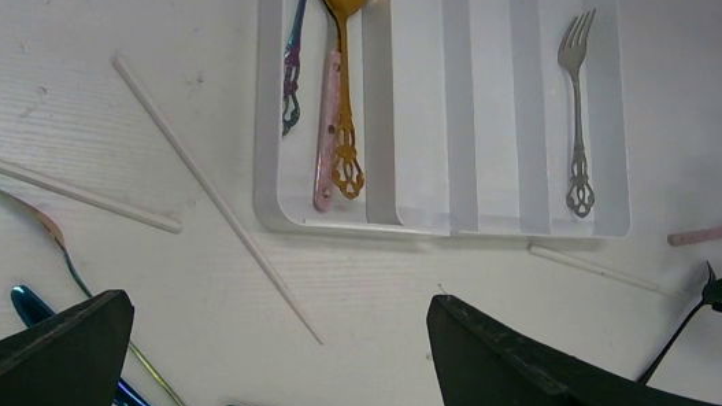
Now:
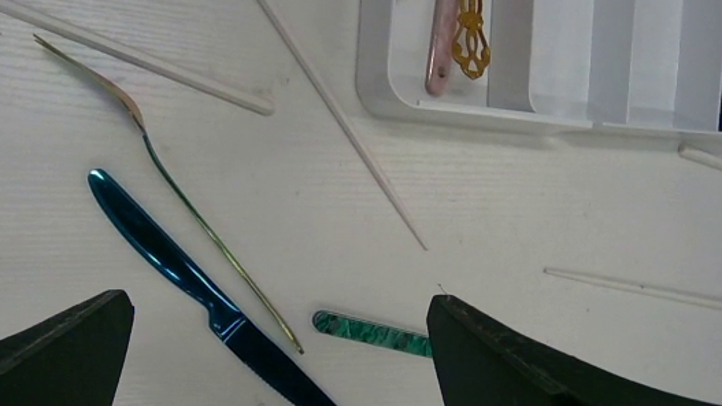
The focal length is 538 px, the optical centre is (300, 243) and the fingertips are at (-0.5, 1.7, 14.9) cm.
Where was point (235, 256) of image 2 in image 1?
[148, 359]
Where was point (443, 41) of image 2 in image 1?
[325, 168]
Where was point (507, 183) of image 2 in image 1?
[388, 282]
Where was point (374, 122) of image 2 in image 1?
[271, 236]
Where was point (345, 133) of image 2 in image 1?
[246, 246]
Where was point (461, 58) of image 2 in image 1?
[339, 182]
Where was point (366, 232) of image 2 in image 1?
[268, 331]
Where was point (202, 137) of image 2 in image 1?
[117, 254]
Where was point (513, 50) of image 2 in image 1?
[381, 175]
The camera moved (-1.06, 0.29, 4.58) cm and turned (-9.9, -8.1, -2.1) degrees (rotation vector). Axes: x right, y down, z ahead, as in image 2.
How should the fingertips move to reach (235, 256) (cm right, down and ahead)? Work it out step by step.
In image 1: (148, 359)
Lens distortion: small
Without the rotation = (148, 359) rotated by (9.9, 8.1, 2.1) degrees = (228, 258)
Shift in x = 228 - 235 = -7 px, too small to triangulate
Depth ~ 29.7 cm
Right of the camera = (x - centre x) * depth / focal length = (235 - 300) * 29.7 / 538 = -3.6 cm
Down from the camera = (y - centre y) * depth / focal length = (256 - 243) * 29.7 / 538 = 0.7 cm
From the fingertips = (right, down, depth) - fingertips = (-3.6, 0.7, 29.7) - (-0.5, 1.7, 14.9) = (-3.1, -1.0, 14.8) cm
Would the fingertips close on that exact spot? no
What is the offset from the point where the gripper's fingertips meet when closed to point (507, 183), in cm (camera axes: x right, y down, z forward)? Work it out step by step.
In image 1: (388, 282)
Lens distortion: small
Without the rotation = (388, 282) rotated by (9.9, 8.1, 2.1) degrees = (469, 193)
Shift in x = 469 - 507 = -38 px
Pixels from centre = 469 - 300 = 169 px
Depth = (focal length * move right - pixels from centre * move ahead) / shift = (538 * (-1.06) - 169 * 4.58) / (-38) = (-570.28 - 774.02) / (-38) = -1344.3 / (-38) = 35.4 cm
Right of the camera = (x - centre x) * depth / focal length = (507 - 300) * 35.4 / 538 = 13.6 cm
Down from the camera = (y - centre y) * depth / focal length = (183 - 243) * 35.4 / 538 = -3.9 cm
From the fingertips = (right, down, depth) - fingertips = (13.6, -3.9, 35.4) - (-0.5, 1.7, 14.9) = (14.1, -5.6, 20.5) cm
Would the fingertips close on that exact spot? no
